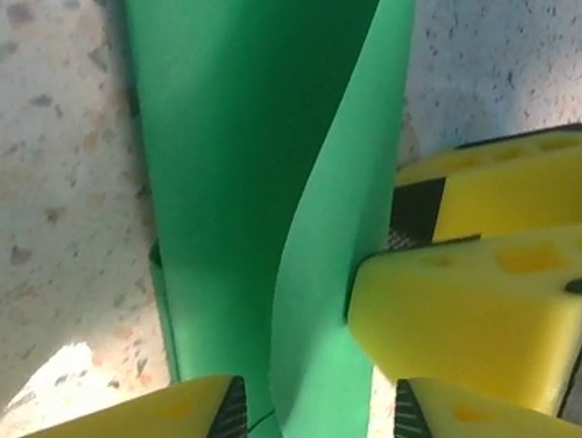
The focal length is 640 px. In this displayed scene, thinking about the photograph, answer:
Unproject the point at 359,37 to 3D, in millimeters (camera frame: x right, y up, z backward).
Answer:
(13, 34, -118)

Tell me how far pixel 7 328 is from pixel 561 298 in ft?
0.251

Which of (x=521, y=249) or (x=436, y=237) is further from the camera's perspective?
(x=436, y=237)

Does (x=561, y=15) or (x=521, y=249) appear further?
(x=561, y=15)

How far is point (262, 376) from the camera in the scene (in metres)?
0.128

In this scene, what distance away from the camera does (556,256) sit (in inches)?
3.85

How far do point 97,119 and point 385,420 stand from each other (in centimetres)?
12.6

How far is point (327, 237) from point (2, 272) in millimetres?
48

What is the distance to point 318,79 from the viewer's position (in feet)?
0.383

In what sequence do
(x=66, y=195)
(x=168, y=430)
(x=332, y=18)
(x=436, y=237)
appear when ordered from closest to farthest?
1. (x=168, y=430)
2. (x=66, y=195)
3. (x=332, y=18)
4. (x=436, y=237)

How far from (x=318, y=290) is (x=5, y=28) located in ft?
0.197

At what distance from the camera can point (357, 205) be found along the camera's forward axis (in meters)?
0.108

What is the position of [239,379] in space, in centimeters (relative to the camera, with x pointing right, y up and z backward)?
(-0.7, -2.1, -8.8)

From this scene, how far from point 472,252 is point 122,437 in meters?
0.060

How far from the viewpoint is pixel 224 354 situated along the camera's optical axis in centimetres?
12.0

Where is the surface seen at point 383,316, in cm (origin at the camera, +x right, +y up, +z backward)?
(1.6, -1.6, -10.8)

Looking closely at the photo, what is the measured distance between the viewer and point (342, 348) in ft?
0.387

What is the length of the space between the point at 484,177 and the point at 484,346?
0.058 metres

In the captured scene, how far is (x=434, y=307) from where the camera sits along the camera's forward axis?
100mm

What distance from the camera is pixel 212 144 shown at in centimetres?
10.6

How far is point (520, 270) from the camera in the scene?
0.100 m

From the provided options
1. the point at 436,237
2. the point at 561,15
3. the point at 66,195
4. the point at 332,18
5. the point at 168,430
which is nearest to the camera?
the point at 168,430
